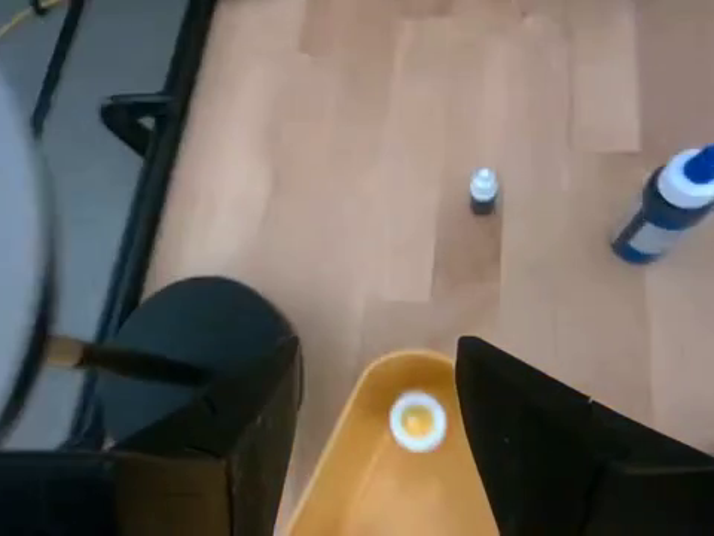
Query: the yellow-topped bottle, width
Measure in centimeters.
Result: Approx. 2.7 cm.
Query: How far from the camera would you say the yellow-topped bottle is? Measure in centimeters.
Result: Approx. 22.9 cm.
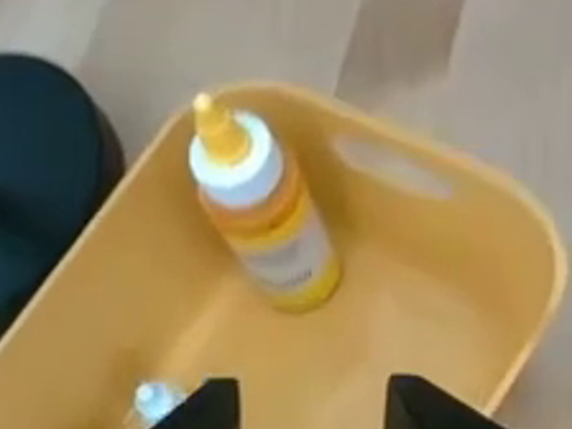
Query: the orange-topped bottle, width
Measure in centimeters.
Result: Approx. 3.3 cm.
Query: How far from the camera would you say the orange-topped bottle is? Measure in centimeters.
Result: Approx. 26.8 cm.
